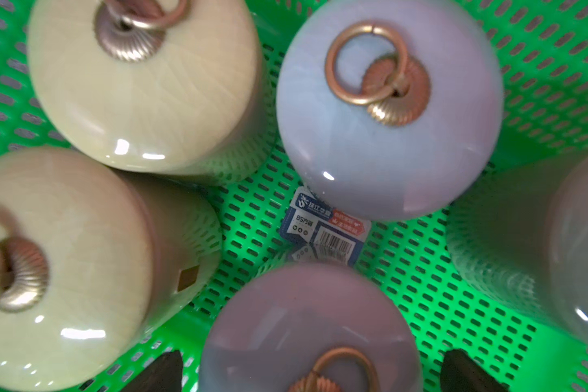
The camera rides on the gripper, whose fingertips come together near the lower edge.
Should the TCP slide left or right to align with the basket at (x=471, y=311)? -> right
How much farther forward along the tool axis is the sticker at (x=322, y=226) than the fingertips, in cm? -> 9.7 cm
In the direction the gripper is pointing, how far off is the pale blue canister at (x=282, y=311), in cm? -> 0.6 cm
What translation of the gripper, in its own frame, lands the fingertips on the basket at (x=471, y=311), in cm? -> 10.9 cm right, then 4.9 cm down, then 7.4 cm forward
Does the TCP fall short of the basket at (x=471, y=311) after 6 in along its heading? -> no
